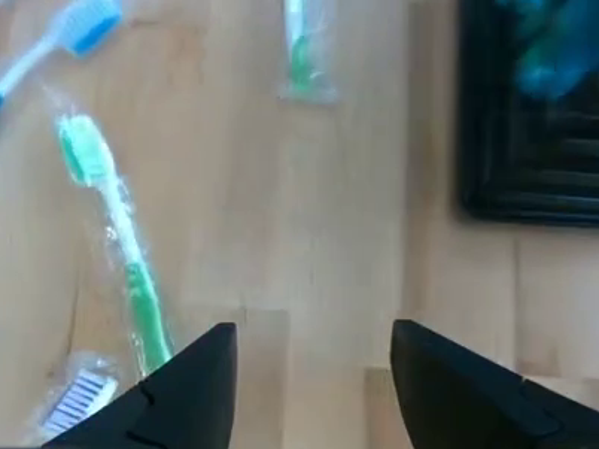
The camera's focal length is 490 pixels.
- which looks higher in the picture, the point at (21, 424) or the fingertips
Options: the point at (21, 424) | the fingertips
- the fingertips
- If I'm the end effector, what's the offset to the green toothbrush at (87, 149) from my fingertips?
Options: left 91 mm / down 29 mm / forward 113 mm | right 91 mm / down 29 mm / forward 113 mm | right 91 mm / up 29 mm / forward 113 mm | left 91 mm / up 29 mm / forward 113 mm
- left 91 mm / up 29 mm / forward 113 mm
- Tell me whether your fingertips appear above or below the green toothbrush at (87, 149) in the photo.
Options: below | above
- below
